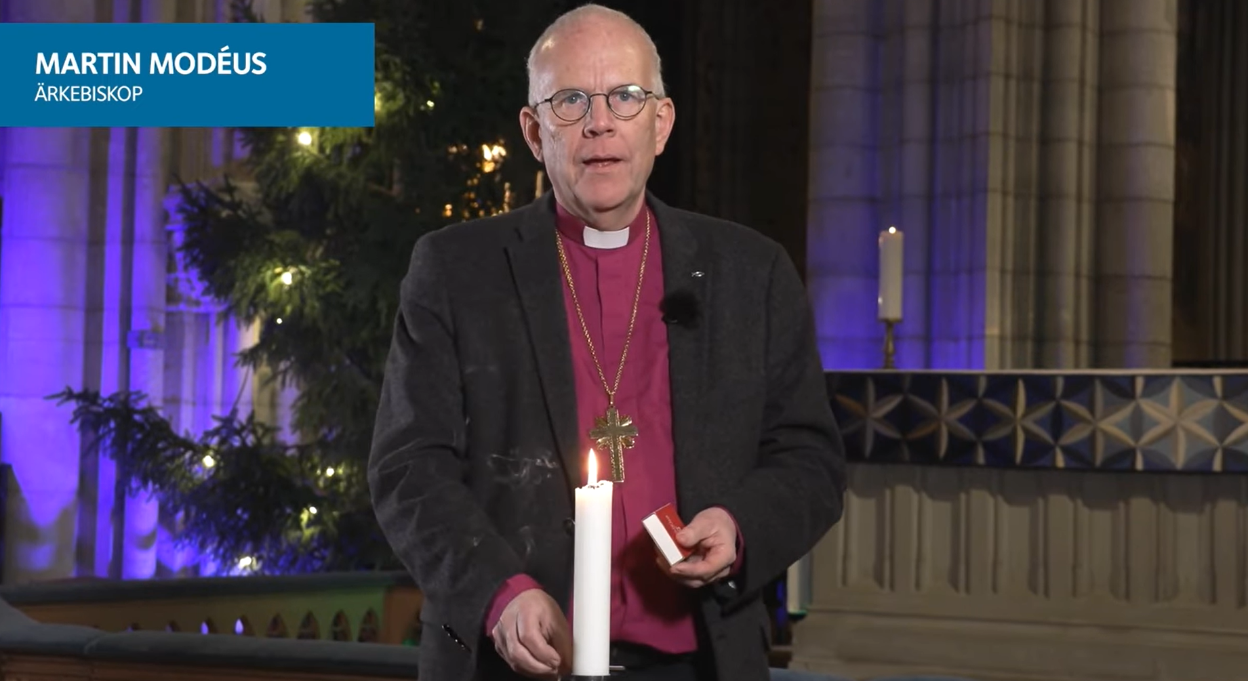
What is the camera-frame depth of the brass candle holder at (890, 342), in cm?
1339.8
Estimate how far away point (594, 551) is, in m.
3.31
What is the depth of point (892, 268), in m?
13.98
